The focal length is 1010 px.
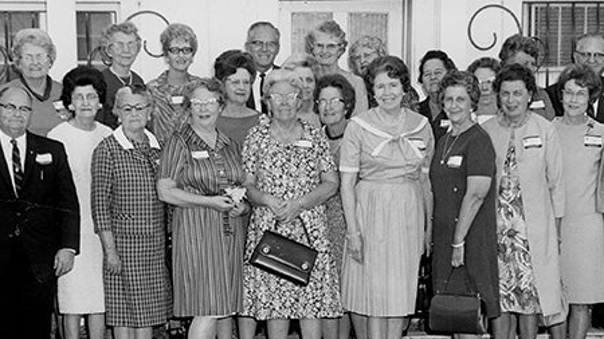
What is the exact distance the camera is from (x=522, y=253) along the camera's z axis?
5381 mm

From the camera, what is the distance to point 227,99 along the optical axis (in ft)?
19.3

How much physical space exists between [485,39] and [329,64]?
186 cm

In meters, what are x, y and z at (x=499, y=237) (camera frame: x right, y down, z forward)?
(1.06, 0.37, 5.39)

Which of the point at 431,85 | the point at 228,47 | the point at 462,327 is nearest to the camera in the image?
the point at 462,327

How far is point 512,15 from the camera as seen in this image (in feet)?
25.2

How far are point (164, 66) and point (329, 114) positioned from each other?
7.59 feet

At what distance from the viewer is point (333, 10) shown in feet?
25.8

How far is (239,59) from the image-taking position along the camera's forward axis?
18.9ft

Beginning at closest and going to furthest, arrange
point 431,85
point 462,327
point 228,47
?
1. point 462,327
2. point 431,85
3. point 228,47

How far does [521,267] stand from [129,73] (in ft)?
8.78

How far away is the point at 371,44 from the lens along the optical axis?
262 inches

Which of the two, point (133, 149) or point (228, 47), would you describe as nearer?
point (133, 149)

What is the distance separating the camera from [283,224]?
5.38 meters

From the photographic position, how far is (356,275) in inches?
214

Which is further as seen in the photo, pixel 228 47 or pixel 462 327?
pixel 228 47

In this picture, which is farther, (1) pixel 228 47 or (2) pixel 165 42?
(1) pixel 228 47

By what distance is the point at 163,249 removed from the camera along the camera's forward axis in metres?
5.42

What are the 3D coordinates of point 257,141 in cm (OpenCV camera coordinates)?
(-24, -15, 541)

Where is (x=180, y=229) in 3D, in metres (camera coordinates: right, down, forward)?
(-0.64, 0.32, 5.28)

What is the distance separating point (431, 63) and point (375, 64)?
2.56 feet

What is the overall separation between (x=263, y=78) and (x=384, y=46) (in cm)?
117

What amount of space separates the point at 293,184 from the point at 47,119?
1.48m
